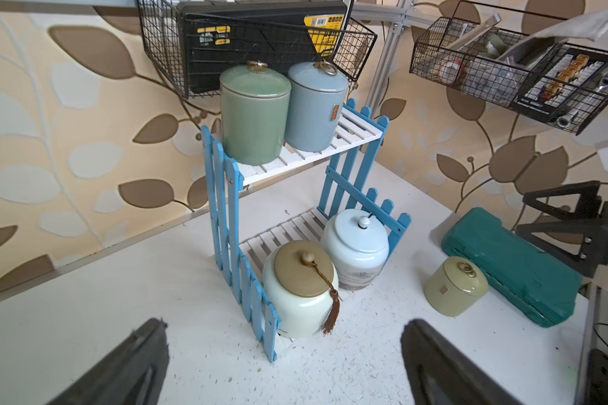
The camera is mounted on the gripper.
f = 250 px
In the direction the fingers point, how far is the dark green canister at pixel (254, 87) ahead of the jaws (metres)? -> 0.209
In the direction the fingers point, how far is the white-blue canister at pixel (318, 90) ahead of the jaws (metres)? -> 0.248
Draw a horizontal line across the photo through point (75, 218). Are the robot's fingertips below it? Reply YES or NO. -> YES
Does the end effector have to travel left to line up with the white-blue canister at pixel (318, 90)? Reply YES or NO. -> NO
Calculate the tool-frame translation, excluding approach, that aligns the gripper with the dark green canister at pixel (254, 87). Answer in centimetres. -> left: 3.3, up: 6.3
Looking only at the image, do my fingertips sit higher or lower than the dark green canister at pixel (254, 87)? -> lower
